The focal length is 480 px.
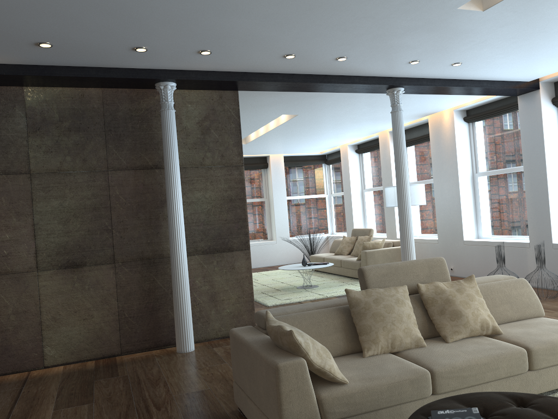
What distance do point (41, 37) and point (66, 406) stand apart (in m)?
3.00

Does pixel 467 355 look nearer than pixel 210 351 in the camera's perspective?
Yes

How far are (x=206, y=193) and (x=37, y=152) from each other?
1804 millimetres

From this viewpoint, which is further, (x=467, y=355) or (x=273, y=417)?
(x=467, y=355)

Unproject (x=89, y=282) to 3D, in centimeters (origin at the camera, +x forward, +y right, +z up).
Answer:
(513, -201, -78)

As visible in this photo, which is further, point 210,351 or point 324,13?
point 210,351

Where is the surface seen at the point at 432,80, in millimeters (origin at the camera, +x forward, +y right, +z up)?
(6275, 1992, 1673)

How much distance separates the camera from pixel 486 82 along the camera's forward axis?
6.60 meters

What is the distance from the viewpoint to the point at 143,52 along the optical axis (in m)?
4.52

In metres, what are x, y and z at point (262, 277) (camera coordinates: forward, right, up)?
(10.72, -0.36, -1.51)

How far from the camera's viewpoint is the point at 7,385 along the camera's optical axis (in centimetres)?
450

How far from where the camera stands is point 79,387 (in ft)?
14.0

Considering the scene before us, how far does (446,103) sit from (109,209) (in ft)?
18.5

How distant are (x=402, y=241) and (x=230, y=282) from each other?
2284 millimetres

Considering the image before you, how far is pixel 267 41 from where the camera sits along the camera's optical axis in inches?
176

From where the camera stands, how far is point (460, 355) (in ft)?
10.3

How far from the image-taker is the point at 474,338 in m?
3.49

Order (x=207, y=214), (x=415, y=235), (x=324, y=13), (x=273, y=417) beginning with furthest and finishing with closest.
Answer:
(x=415, y=235), (x=207, y=214), (x=324, y=13), (x=273, y=417)

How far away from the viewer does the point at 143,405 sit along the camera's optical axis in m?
3.74

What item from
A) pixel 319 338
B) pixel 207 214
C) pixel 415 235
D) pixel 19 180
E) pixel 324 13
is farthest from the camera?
pixel 415 235

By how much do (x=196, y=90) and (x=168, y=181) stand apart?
1.18m

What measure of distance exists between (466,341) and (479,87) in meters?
4.29

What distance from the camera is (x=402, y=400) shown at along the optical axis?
2.87 metres
